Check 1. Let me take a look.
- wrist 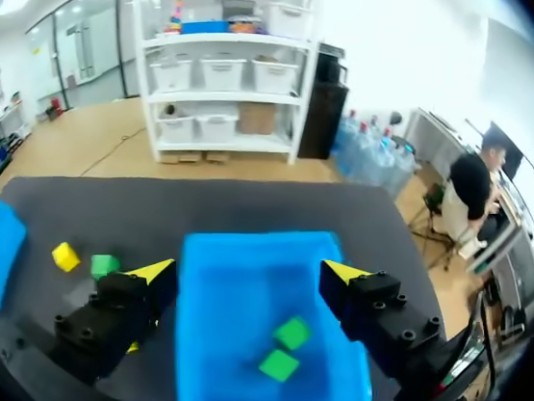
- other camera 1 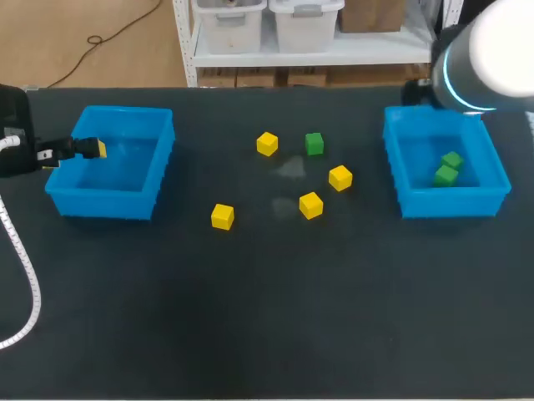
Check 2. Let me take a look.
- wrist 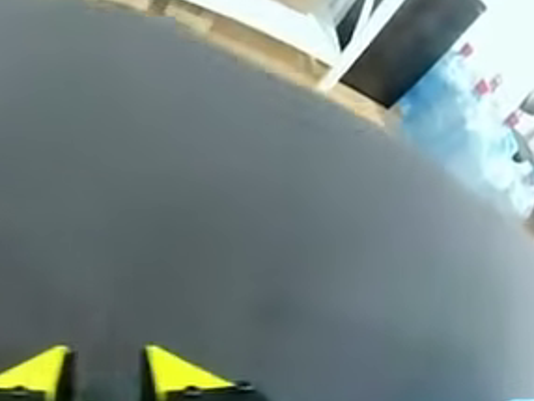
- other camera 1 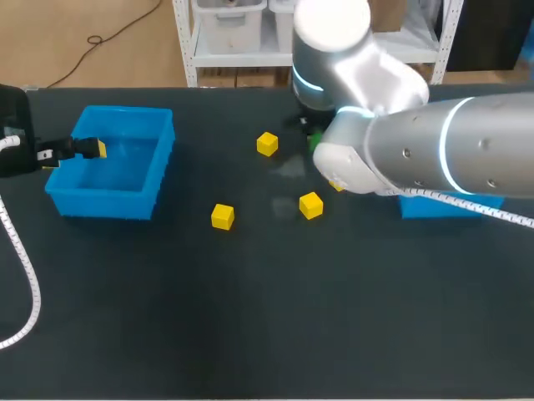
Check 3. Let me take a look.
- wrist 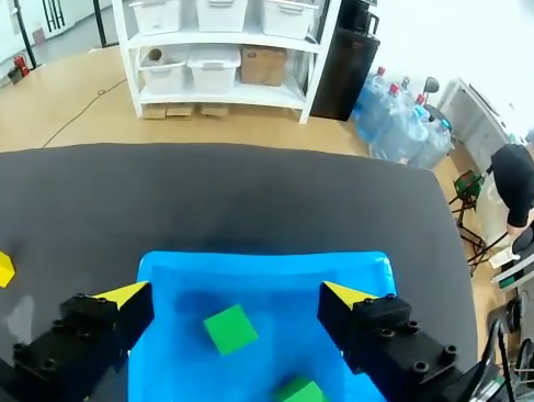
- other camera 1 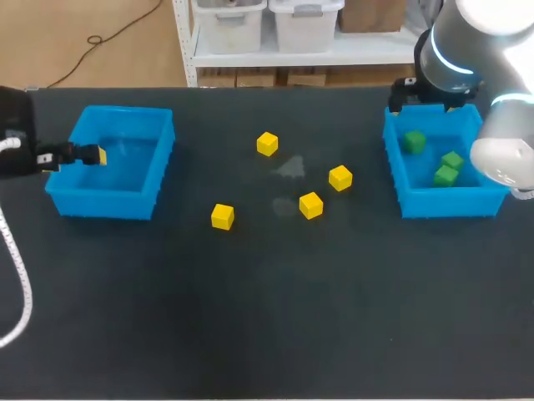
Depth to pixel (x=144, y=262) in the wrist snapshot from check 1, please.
The camera is 244 millimeters from pixel (x=144, y=262) in the wrist snapshot from check 1.
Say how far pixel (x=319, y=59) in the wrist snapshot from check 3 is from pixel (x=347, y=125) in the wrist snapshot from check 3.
Close to 589 millimeters.
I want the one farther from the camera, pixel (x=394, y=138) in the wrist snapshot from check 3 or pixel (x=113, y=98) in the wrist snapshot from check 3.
Pixel (x=113, y=98) in the wrist snapshot from check 3 is deeper.
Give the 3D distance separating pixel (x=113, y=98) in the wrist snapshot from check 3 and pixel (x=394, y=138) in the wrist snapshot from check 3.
My estimate is 2057 millimeters.
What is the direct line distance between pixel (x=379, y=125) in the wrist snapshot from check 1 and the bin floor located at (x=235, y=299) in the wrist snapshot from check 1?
About 1971 millimeters apart.
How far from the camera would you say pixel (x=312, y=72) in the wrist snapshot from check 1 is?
I'd estimate 1102 millimeters.
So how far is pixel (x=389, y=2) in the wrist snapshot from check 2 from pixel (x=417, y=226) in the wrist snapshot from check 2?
My estimate is 1228 millimeters.
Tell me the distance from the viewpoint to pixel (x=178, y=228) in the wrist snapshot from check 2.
146 millimeters from the camera.
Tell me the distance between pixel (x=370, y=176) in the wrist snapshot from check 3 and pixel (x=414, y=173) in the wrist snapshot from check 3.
roughly 101 millimeters
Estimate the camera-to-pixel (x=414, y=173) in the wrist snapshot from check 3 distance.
About 324 millimeters.
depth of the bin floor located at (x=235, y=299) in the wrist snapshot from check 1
That's 231 millimeters.
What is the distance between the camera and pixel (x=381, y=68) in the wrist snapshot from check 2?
I'd say 1517 millimeters.
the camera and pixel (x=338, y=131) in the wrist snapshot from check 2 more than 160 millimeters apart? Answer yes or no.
Yes
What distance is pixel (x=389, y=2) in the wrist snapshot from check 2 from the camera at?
It's 1191 millimeters away.
